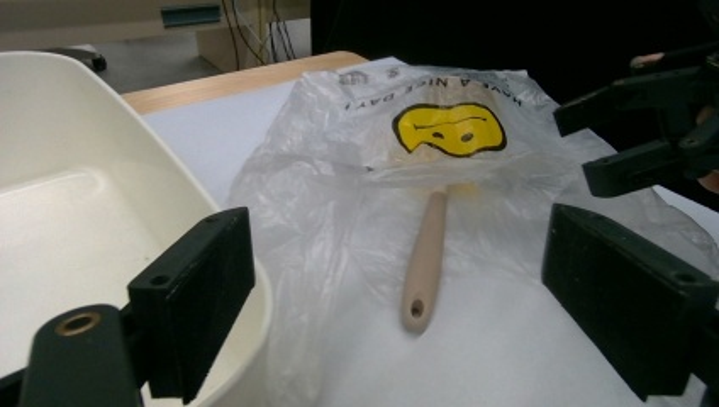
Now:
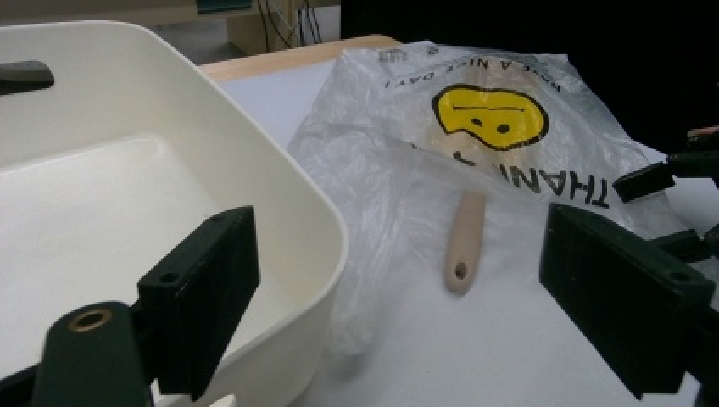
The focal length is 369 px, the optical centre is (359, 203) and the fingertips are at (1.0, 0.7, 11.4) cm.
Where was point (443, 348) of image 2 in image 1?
[398, 396]
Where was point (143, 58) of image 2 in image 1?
[74, 90]
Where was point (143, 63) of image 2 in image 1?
[75, 96]
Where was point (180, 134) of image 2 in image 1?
[118, 169]
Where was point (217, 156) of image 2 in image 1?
[154, 197]
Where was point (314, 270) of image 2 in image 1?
[249, 325]
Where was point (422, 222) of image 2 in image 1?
[379, 255]
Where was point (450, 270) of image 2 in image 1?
[406, 308]
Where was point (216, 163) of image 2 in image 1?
[153, 204]
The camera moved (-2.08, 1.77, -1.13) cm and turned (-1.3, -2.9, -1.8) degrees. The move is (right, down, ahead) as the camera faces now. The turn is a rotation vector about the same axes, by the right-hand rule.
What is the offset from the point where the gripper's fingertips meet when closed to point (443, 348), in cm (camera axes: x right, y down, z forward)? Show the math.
In image 1: (398, 396)
Lens distortion: small
Without the rotation = (398, 396) rotated by (1.3, 2.9, 1.8) degrees = (410, 388)
Shift in y = 388 - 348 = 40 px
Pixels from centre = 388 - 203 = 185 px
Depth = (focal length · move down - pixels from centre · move ahead) / shift = (369 · 1.77 - 185 · (-1.13)) / 40 = (653.13 - (-209.05)) / 40 = 862.18 / 40 = 21.6 cm
Right of the camera = (x - centre x) · depth / focal length = (443 - 359) · 21.6 / 369 = 4.9 cm
Down from the camera = (y - centre y) · depth / focal length = (348 - 203) · 21.6 / 369 = 8.5 cm
From the fingertips = (right, down, depth) - fingertips = (4.9, 8.5, 21.6) - (1.0, 0.7, 11.4) = (3.9, 7.8, 10.2) cm
If I closed now, would that point be between the fingertips? no
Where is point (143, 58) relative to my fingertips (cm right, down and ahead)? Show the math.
In image 1: (74, 90)
Lens distortion: small
Without the rotation = (74, 90) rotated by (1.3, 2.9, 1.8) degrees = (104, 77)
Shift in x = 104 - 143 = -39 px
Pixels from centre = 104 - 359 = -255 px
Depth = (focal length · move right - pixels from centre · move ahead) / shift = (369 · (-2.08) - (-255) · (-1.13)) / (-39) = (-767.52 - 288.15) / (-39) = -1055.67 / (-39) = 27.1 cm
Right of the camera ≈ -16.0 cm
Down from the camera ≈ -10.8 cm
From the fingertips = (right, down, depth) - fingertips = (-16.0, -10.8, 27.1) - (1.0, 0.7, 11.4) = (-17.0, -11.5, 15.7) cm
If I closed now, would that point be between the fingertips? no
